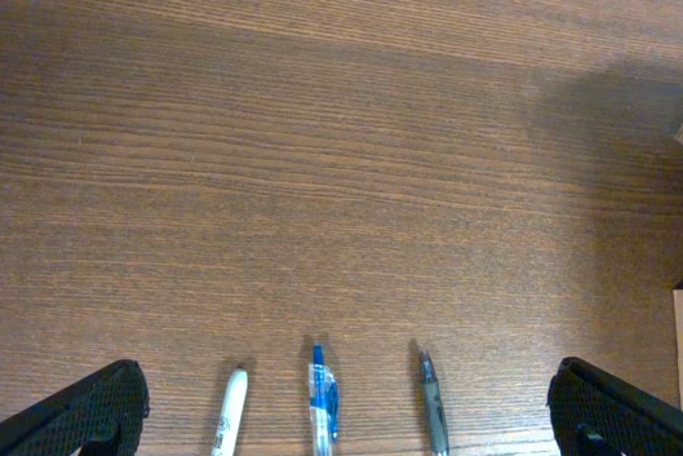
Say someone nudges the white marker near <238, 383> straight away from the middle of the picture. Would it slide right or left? Left
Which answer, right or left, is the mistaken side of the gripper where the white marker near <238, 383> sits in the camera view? Right
